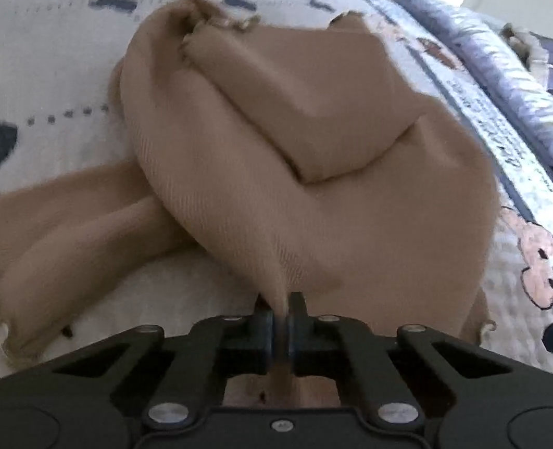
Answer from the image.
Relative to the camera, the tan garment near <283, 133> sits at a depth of 8 in.
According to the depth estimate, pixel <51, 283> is 6 in from the camera.
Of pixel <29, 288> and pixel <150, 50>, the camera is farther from pixel <150, 50>.
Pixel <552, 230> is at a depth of 15 in.
